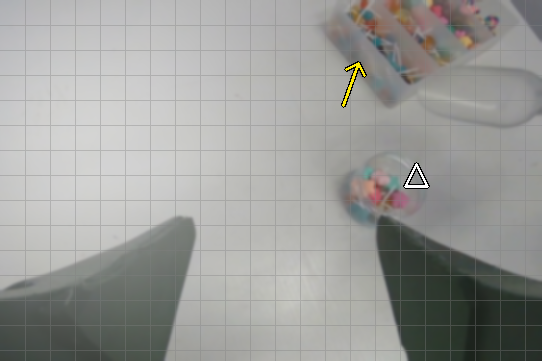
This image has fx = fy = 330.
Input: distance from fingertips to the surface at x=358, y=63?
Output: Roughly 41.9cm.
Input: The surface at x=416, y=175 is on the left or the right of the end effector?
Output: Looks like right.
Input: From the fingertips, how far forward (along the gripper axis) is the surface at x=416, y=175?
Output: 18.9cm.
